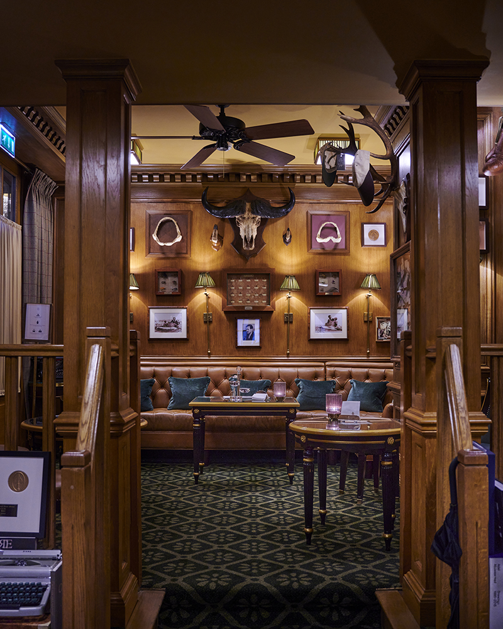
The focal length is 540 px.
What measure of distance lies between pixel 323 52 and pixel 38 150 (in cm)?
417

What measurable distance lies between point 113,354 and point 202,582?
4.65 ft

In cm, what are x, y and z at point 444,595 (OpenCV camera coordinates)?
(82, 119, 227)

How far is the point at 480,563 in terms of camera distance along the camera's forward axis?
6.23 feet

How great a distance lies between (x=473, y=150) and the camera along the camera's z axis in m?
2.87

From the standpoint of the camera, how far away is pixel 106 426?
7.66ft

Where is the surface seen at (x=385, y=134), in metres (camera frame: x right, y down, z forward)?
(1.23, -1.66, 4.95)

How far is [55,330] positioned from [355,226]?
4.45m

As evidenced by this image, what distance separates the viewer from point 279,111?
564 cm

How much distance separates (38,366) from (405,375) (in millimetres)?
5141

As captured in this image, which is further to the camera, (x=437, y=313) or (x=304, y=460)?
(x=304, y=460)

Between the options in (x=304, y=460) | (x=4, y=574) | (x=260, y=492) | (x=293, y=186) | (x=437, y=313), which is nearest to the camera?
(x=4, y=574)

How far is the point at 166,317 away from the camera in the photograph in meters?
7.55

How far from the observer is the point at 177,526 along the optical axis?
411 centimetres

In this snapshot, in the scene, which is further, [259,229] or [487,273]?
[259,229]

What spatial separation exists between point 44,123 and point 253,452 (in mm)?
4298

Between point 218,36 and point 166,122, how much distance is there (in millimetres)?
3510

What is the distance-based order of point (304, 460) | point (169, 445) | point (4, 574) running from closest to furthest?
point (4, 574)
point (304, 460)
point (169, 445)

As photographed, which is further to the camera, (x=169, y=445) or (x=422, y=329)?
(x=169, y=445)

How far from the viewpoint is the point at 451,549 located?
1941 mm

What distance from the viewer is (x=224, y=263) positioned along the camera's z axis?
7.57m

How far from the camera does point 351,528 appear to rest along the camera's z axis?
160 inches

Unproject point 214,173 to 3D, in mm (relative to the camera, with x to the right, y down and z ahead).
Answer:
(-512, -1965, 7457)
